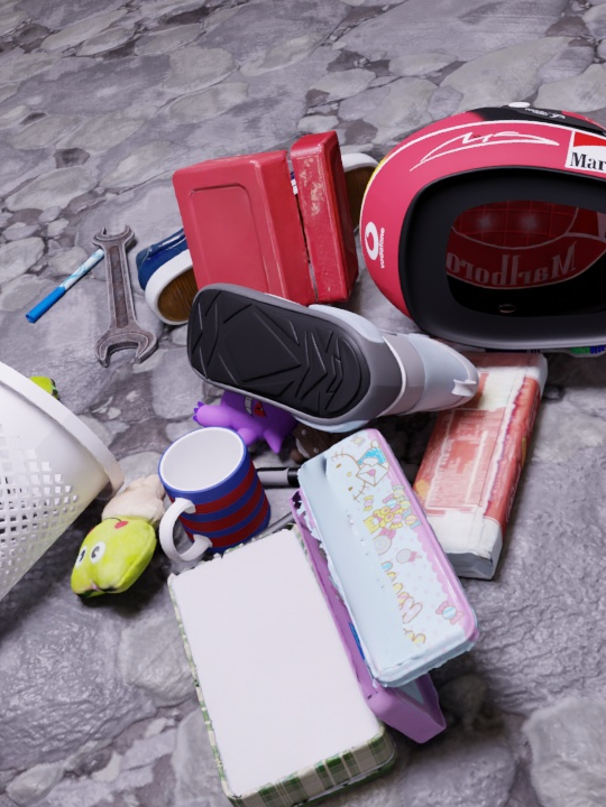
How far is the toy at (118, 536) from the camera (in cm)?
85.1
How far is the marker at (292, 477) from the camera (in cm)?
86.8
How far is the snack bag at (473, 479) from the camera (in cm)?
82.6
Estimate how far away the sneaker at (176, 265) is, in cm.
113.0
